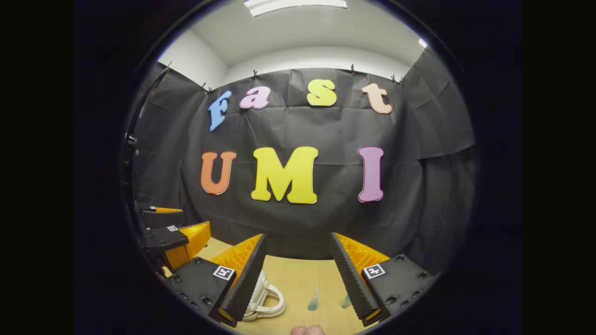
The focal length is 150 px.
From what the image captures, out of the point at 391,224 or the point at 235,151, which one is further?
the point at 235,151

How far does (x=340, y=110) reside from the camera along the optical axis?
0.853 metres

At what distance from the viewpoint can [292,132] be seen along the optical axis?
2.817 feet

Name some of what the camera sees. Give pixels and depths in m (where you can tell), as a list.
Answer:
- suitcase handle [266, 298]
- table [302, 277]: 0.487 m

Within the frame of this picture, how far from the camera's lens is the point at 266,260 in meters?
0.639

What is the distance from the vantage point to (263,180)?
817 mm

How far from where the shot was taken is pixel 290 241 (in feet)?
2.330

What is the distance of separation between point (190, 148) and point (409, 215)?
177.0cm

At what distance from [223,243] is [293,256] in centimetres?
48.4

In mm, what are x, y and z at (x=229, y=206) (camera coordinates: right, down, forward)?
(-454, 265, 828)

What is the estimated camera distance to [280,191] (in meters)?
0.786

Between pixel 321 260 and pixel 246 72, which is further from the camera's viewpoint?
pixel 246 72

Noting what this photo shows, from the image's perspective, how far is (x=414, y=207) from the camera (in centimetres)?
67.4

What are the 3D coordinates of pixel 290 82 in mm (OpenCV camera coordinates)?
(-71, -763, 930)

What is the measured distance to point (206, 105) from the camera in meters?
1.088

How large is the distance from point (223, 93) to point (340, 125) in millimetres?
1160

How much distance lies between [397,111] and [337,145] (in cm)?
60.3
